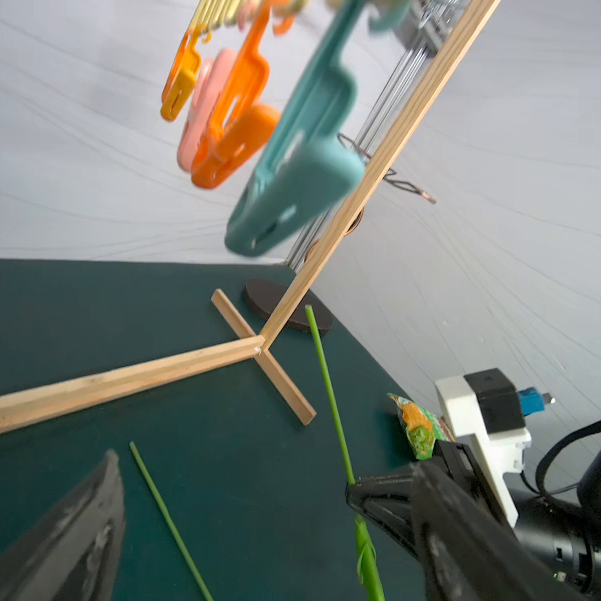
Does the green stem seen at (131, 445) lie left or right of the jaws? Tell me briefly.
Confirmed: left.

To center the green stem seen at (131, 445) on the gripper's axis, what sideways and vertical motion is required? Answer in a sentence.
The in-plane displacement from the gripper axis to the green stem seen at (131, 445) amounts to 5.7 inches left and 8.3 inches down.

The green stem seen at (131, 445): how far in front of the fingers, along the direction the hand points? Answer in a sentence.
The green stem seen at (131, 445) is 7.4 inches ahead.

